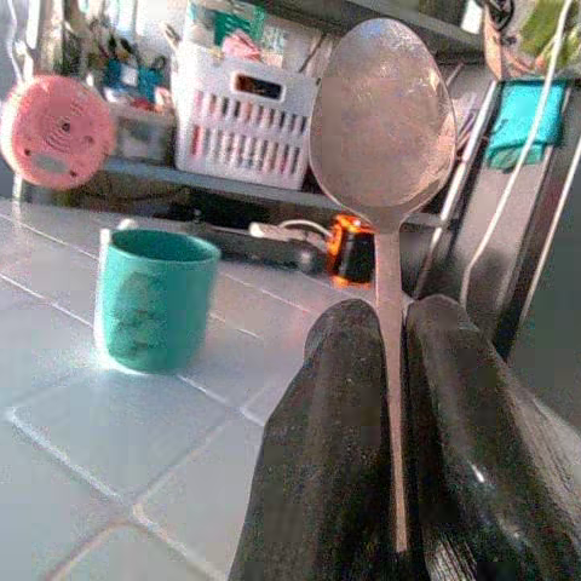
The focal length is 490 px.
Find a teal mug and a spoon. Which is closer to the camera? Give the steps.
Teal mug: pixel (156, 275), depth ~ 31.9 cm
Spoon: pixel (383, 133), depth ~ 12.6 cm
Comparison: 12.6 < 31.9
Answer: spoon
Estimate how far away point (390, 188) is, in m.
0.12
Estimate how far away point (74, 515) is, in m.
0.24
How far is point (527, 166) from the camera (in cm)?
87.3
